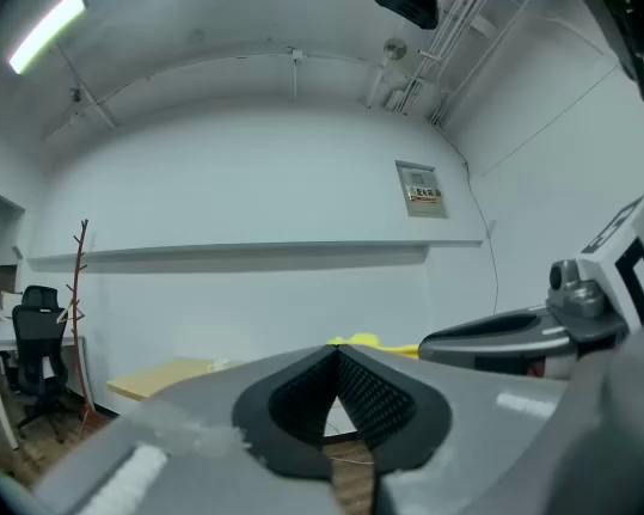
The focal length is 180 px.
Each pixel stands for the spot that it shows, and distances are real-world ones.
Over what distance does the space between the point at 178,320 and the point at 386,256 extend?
1.540 meters

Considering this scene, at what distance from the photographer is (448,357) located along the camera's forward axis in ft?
0.344

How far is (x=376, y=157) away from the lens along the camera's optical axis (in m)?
1.314

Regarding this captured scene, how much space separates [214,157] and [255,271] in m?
0.930

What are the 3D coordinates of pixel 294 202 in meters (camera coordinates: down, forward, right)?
(-0.356, 1.131, -0.179)

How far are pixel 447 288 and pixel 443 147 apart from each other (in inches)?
58.08

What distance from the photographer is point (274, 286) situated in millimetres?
1150

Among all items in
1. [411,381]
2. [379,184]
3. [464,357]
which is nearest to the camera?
[411,381]

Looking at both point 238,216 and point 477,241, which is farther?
point 477,241

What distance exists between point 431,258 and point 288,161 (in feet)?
4.226

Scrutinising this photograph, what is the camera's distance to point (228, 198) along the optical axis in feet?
3.560

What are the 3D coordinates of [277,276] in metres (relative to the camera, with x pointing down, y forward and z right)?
(0.127, 1.167, -0.290)

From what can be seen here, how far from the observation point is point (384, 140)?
137.7 centimetres

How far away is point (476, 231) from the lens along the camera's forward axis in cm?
128.6

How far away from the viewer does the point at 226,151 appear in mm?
1170

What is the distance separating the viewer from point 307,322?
1123mm

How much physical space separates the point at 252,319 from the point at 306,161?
3.773 ft

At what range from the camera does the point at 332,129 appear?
1.330 metres

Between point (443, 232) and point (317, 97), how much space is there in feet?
5.596

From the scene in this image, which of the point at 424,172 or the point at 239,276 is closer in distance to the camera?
the point at 239,276

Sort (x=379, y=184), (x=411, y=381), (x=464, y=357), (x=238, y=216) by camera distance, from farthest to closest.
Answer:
(x=379, y=184)
(x=238, y=216)
(x=464, y=357)
(x=411, y=381)

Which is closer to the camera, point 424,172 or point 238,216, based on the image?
point 238,216

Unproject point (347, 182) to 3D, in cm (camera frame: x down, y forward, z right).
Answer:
(-53.7, 121.5, 17.7)
